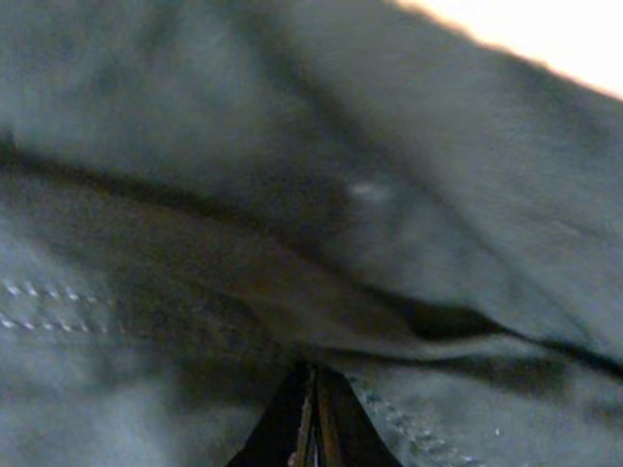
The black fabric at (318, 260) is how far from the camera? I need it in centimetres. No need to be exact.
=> 10 cm
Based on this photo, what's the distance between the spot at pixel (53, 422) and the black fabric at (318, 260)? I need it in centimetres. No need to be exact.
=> 8 cm
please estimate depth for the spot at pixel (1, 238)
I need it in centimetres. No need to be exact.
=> 9 cm
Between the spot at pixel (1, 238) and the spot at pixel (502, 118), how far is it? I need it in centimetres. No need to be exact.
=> 11 cm
